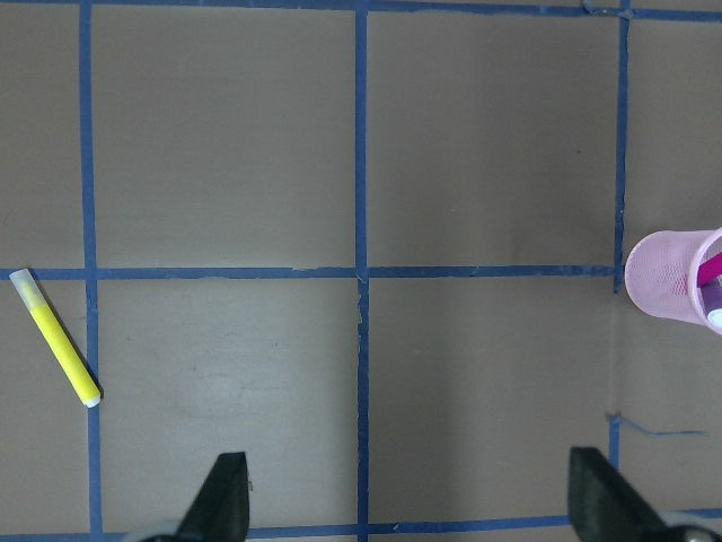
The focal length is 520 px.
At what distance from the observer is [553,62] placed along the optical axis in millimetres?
480

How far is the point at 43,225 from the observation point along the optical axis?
1.496ft

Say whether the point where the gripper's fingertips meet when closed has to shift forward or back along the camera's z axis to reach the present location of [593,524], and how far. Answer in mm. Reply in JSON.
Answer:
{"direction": "back", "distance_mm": 31}

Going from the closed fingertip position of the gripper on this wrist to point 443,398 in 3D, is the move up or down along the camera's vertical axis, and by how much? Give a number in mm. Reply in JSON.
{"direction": "down", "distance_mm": 61}

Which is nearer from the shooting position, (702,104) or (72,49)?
(72,49)

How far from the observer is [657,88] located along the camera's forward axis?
0.488m

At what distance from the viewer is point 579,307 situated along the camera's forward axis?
0.492m

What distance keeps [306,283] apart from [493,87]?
248mm

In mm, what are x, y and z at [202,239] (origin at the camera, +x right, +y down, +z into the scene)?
(-146, -27, 466)

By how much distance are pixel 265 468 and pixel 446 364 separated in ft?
0.627

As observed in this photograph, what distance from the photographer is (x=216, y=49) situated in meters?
0.459

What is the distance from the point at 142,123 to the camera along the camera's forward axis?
45.8 cm

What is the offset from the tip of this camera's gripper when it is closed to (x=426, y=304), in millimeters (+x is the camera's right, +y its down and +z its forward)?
(45, -27, 321)

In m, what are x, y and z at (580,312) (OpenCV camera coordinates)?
(0.202, 0.040, 0.492)

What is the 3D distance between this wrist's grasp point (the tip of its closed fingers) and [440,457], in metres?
0.353

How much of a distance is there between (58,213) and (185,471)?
25.6 centimetres

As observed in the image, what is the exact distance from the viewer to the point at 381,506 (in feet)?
1.598

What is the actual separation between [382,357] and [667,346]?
27.4 centimetres

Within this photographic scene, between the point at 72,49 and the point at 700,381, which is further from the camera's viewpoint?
the point at 700,381

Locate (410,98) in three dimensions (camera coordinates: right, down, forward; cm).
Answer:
(4.0, -15.5, 47.3)

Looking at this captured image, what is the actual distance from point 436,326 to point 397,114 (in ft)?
0.646

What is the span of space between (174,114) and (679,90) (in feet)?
1.530

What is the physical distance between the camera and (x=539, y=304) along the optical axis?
48.9cm

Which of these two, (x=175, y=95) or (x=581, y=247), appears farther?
(x=581, y=247)

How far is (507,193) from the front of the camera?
483 mm
